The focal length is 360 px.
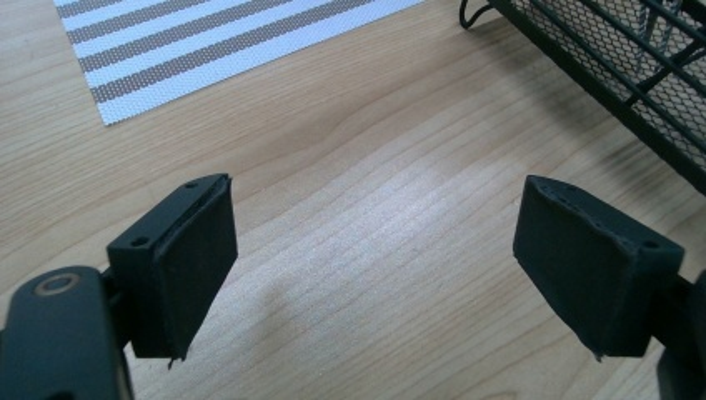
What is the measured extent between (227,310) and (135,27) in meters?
0.161

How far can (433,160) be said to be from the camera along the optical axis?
16.1 cm

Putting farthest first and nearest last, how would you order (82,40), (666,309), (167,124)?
(82,40) > (167,124) > (666,309)

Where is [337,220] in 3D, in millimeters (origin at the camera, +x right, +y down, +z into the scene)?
(-6, 9, 146)

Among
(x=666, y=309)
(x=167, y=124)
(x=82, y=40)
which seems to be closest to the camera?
(x=666, y=309)

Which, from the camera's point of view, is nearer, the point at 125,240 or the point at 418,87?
the point at 125,240

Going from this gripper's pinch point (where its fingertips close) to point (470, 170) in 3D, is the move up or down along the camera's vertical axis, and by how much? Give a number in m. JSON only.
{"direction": "up", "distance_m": 0.019}

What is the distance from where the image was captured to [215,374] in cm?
12.0

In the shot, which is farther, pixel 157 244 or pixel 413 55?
pixel 413 55

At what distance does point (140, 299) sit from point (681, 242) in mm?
195

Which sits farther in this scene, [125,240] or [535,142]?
[535,142]

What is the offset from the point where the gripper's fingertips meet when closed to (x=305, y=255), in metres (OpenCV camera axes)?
(-0.028, 0.015, 0.027)

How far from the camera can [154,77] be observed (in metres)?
0.176

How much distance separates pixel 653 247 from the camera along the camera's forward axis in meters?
0.065

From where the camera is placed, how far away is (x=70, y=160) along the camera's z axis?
0.154m

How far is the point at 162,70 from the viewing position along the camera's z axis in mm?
178

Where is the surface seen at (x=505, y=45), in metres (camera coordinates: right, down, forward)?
(0.084, -0.084, 0.196)

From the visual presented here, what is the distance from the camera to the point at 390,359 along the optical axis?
0.124 meters

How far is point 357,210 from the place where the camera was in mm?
148

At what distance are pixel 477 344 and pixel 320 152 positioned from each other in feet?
0.323

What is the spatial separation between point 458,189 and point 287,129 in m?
0.081

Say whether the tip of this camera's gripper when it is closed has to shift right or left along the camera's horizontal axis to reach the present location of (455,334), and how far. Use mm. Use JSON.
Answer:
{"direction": "right", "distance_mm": 27}

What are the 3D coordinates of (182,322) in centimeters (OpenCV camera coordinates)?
(-3.5, 2.6, 7.4)

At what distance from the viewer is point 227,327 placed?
12.7cm

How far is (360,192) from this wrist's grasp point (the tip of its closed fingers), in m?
0.042

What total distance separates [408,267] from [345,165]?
0.168 feet

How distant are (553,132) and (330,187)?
0.110 m
